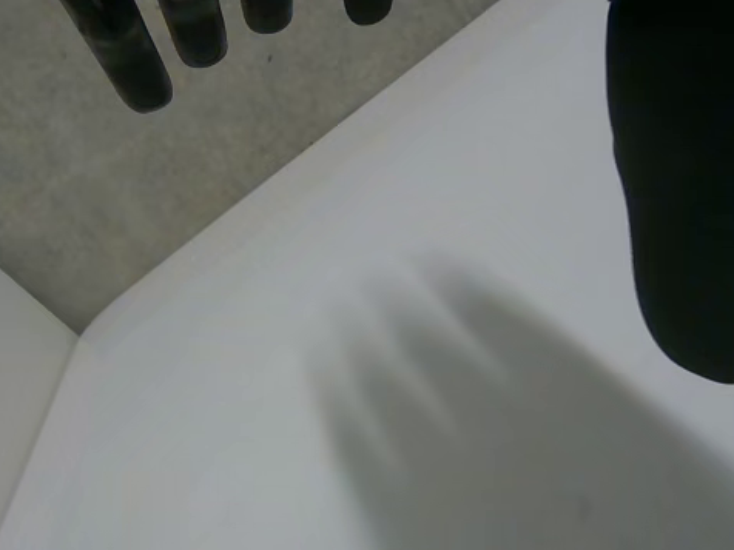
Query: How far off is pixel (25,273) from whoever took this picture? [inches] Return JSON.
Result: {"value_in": 25.8}
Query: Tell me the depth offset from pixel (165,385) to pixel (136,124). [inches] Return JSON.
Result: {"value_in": 8.5}
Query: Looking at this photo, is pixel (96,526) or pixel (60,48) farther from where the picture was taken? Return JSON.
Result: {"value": "pixel (60,48)"}
